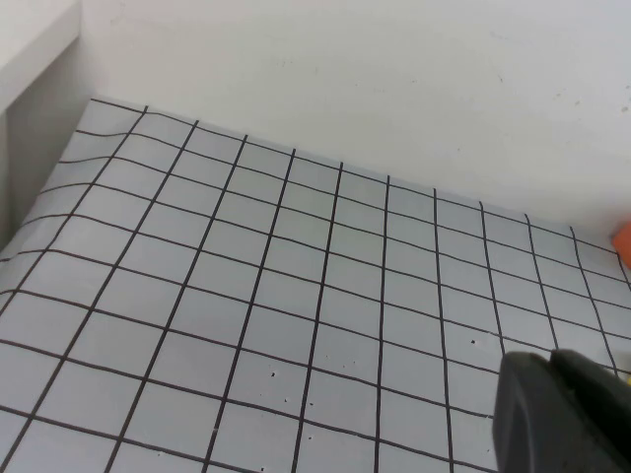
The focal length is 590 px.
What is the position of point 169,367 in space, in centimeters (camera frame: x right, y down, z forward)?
(-9.8, 8.4, 41.1)

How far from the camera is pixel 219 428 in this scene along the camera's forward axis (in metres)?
0.388

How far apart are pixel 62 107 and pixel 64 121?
0.055ft

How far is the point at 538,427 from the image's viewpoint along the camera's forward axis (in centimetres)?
8.4

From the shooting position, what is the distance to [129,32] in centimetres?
57.4

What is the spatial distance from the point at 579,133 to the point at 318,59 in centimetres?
27.1

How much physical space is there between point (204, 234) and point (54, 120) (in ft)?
0.845

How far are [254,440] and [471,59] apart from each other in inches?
15.48

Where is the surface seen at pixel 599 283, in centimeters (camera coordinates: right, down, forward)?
(29.9, 4.0, 62.3)

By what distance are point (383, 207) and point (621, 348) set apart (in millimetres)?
261

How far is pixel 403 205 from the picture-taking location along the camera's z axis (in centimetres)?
63.6

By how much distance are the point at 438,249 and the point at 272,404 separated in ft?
0.857

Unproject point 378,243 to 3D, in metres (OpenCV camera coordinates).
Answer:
(0.064, -0.001, 0.575)

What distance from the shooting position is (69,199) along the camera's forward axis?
0.505m

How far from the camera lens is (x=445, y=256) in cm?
59.0

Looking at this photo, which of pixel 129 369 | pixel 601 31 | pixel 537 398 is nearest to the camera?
pixel 537 398

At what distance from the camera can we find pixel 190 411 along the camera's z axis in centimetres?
39.1

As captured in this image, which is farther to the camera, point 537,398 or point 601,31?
point 601,31

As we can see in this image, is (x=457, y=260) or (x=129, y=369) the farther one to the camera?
(x=457, y=260)

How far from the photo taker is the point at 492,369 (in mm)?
492

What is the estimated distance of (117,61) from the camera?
0.597 meters

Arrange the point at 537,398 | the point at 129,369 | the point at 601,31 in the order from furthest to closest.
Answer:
the point at 601,31 → the point at 129,369 → the point at 537,398
